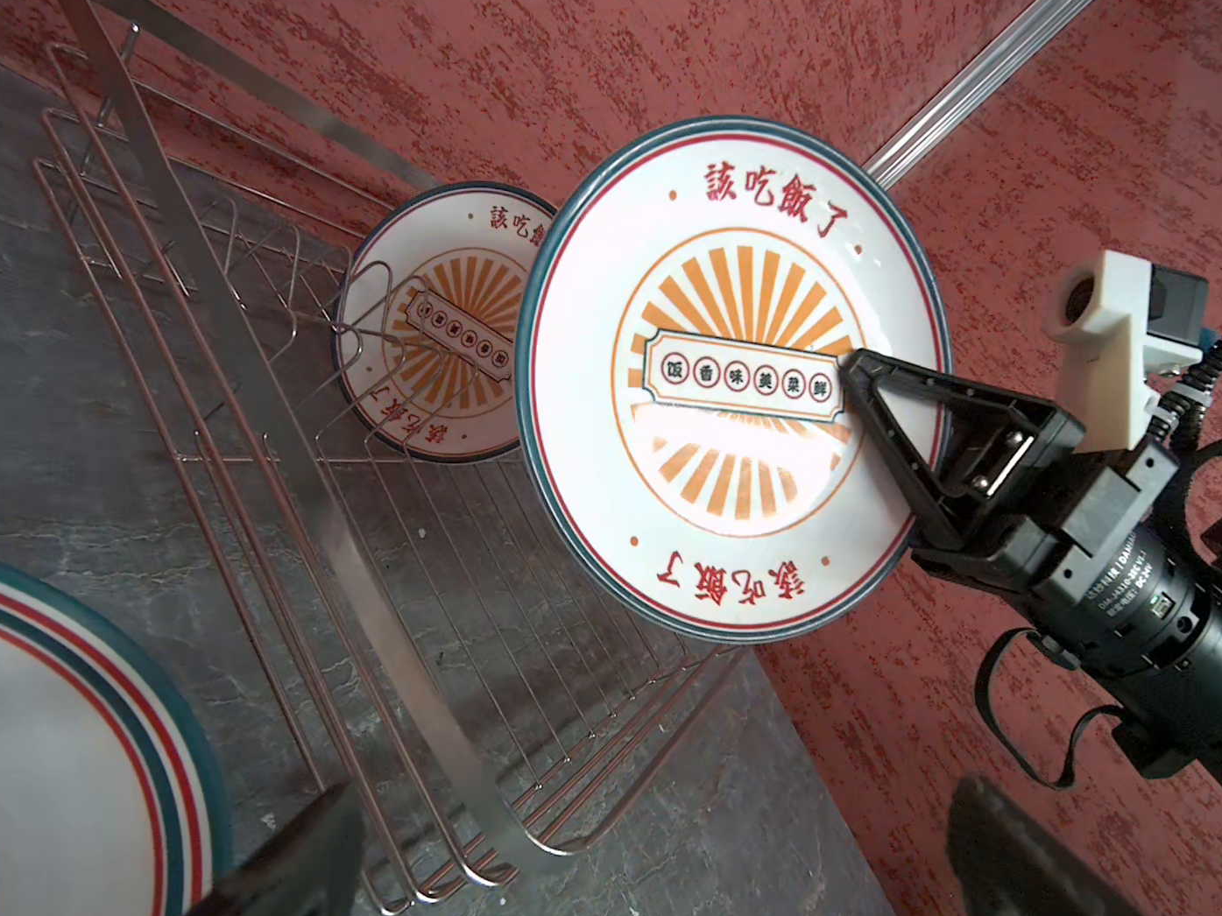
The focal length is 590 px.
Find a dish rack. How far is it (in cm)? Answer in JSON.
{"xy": [467, 684], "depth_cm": 34.1}
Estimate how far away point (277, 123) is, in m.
0.448
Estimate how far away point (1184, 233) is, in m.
0.643
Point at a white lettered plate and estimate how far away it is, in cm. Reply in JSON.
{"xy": [427, 337], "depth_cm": 38.2}
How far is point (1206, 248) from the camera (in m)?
0.631
